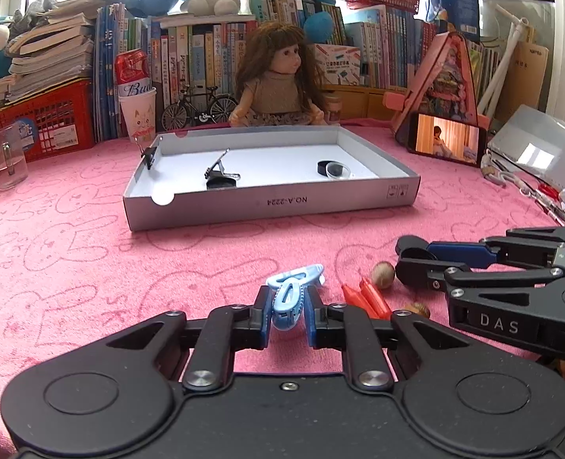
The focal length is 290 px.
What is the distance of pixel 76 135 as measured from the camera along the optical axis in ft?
1.611

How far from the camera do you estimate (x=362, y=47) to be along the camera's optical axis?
0.601 m

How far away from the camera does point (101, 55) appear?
1.455 ft

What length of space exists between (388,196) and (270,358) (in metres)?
0.216

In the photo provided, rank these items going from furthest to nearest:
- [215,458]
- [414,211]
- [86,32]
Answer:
[86,32]
[414,211]
[215,458]

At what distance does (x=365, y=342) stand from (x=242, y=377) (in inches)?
1.42

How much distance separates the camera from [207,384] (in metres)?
0.058

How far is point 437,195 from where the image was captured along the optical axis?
346mm

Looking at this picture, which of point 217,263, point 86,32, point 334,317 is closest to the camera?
point 334,317

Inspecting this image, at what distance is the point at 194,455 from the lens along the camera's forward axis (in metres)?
0.038

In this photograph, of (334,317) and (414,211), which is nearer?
(334,317)

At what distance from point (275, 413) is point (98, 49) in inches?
26.63

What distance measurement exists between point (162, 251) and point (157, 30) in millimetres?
531

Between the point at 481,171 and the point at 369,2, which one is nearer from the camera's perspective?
the point at 481,171

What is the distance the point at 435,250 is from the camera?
19.8cm

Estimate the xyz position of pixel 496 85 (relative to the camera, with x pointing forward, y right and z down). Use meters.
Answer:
(0.598, 0.609, -0.408)

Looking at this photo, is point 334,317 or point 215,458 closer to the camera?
point 215,458

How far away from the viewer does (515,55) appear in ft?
1.796

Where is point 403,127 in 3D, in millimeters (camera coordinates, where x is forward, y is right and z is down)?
(508, 231, -196)

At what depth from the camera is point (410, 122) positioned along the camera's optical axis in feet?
1.601

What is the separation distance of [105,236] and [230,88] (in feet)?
1.565

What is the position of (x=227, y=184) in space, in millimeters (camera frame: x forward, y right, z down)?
(337, -64, -53)

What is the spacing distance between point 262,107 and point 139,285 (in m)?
0.454
